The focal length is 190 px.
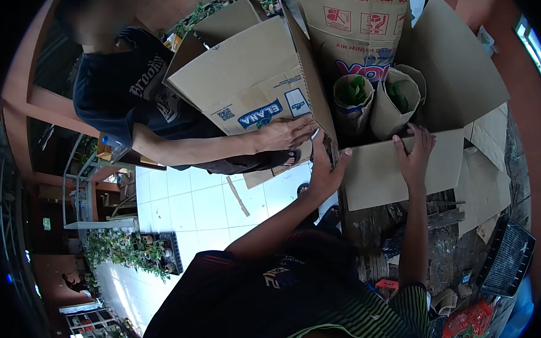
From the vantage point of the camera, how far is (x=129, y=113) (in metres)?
0.321

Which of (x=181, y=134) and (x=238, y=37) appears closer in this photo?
(x=238, y=37)

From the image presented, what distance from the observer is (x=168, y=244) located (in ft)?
5.958

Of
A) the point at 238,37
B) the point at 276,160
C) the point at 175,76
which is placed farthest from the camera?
the point at 276,160

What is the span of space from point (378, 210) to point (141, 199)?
263.7 cm

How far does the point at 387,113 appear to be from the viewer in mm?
340

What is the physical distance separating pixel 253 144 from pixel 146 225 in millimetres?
2397

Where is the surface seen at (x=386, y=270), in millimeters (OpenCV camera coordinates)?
(430, 381, 533)

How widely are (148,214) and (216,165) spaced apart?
5.957 ft

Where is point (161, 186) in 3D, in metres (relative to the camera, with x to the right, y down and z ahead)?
(-1.311, 0.201, 1.983)

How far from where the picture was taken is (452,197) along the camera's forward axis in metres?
0.463

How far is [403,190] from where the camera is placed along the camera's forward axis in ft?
1.294

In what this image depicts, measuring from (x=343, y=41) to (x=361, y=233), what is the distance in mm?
602

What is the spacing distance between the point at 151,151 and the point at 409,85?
23.72 inches

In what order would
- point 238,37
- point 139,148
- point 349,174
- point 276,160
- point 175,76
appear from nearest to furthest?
point 238,37 < point 175,76 < point 139,148 < point 349,174 < point 276,160

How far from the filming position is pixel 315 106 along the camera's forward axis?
415 mm

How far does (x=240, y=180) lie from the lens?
1.627 meters

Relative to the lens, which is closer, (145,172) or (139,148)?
(139,148)

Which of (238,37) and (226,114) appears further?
(226,114)

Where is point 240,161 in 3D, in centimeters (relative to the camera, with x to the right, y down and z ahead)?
(-16.2, -3.8, 100.9)

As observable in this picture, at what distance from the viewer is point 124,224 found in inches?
83.52

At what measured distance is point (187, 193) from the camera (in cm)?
185.0

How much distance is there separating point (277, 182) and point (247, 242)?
1.153 meters
